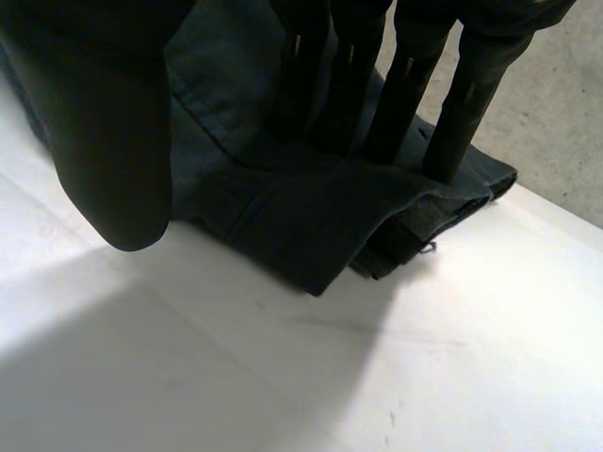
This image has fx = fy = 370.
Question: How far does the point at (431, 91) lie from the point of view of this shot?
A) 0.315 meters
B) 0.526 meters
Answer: B

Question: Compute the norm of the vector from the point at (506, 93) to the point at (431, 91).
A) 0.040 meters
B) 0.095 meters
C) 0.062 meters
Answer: B

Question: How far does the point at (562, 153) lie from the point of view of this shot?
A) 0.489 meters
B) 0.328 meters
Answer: A

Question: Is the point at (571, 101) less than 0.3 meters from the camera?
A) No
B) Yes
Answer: A

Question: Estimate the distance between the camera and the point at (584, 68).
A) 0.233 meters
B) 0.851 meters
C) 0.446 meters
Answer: C

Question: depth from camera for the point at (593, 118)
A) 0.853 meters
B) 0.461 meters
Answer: B

